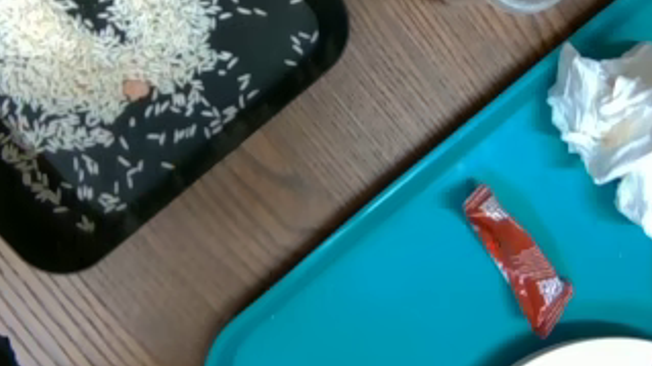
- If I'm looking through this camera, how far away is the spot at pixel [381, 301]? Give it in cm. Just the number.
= 36.1
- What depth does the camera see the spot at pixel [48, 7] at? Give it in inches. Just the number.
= 12.5
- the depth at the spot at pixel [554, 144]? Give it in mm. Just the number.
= 355
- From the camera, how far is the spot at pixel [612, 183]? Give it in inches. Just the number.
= 14.2
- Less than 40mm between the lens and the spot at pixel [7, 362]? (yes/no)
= No
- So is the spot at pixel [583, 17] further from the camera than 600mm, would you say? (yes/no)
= No
